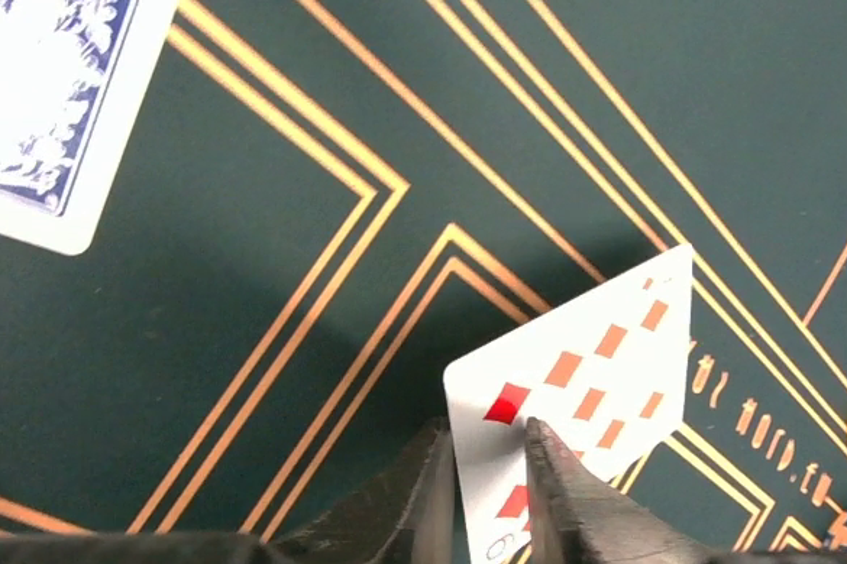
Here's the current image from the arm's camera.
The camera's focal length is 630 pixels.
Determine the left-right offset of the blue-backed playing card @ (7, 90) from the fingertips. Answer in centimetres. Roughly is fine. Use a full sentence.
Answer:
To line the gripper up with the blue-backed playing card @ (7, 90), it needs to move 8cm to the left.
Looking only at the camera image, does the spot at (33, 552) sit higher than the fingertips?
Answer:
No.
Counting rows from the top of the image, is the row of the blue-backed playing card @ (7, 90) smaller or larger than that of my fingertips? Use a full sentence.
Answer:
The row number is smaller for the blue-backed playing card @ (7, 90).
